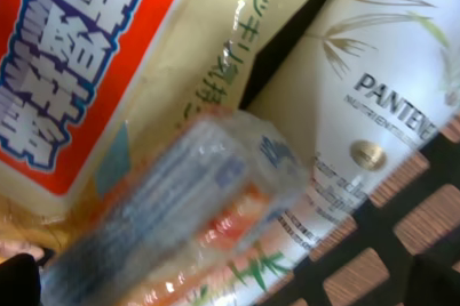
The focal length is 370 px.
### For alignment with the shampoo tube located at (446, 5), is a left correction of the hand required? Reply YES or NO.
NO

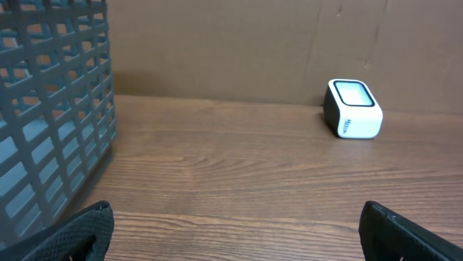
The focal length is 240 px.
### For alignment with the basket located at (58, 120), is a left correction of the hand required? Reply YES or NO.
YES

